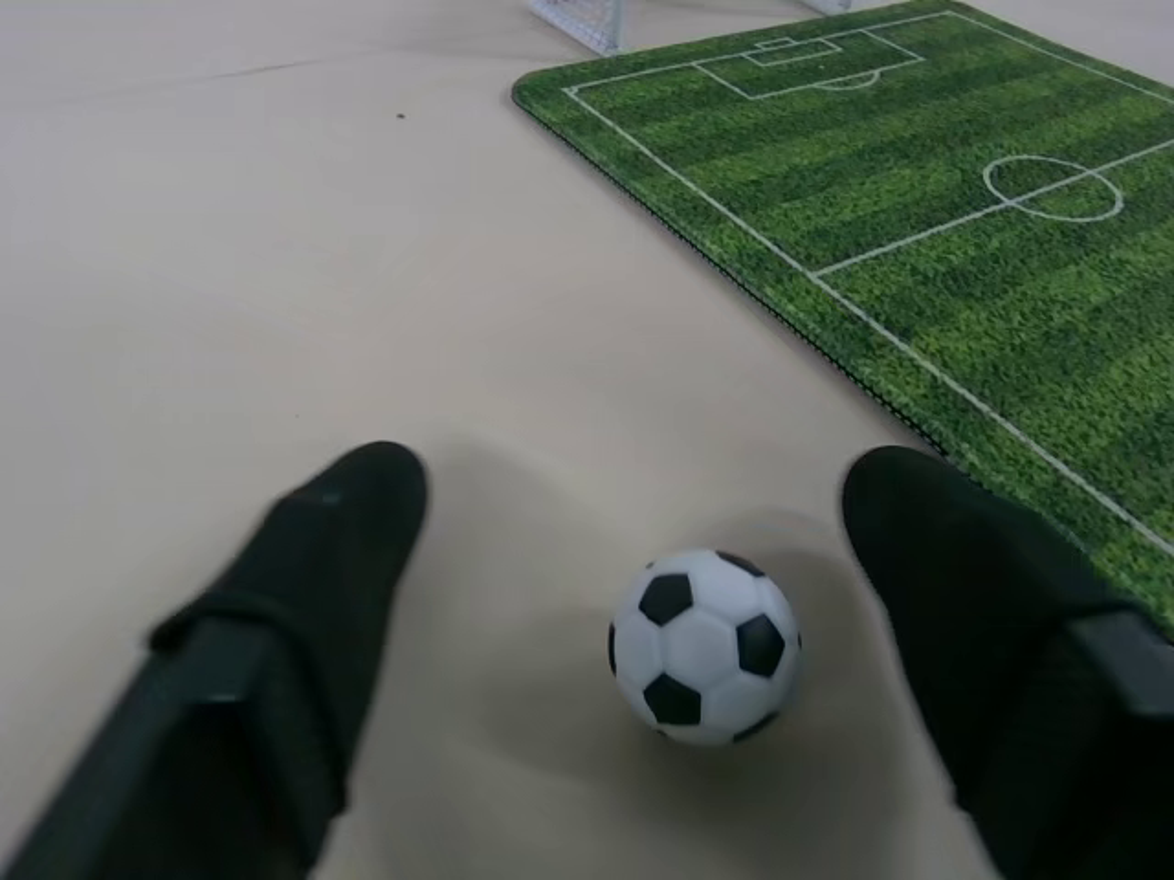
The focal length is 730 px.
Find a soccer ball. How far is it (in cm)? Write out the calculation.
Position in the image: (707, 646)
Edge pixels: (622, 601), (787, 693)
Size in the image = √((787 − 622)² + (693 − 601)²) = 189 px
Real size ≈ 2.1 cm
Depth = focal length × real size / size in the image = 730 × 2.1 / 189 = 8.1 cm
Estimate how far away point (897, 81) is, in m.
0.24
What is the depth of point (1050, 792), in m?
0.07
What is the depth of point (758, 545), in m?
0.11
